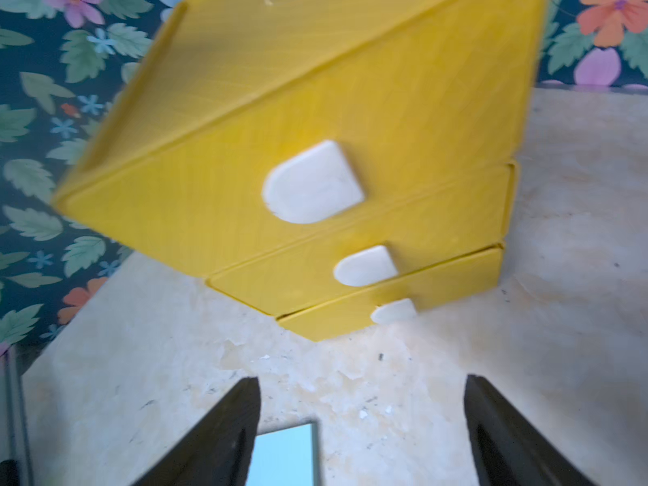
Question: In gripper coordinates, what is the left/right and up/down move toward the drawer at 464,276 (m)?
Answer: right 0.085 m and down 0.032 m

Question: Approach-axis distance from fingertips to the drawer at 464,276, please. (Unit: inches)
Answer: ~4.5 in

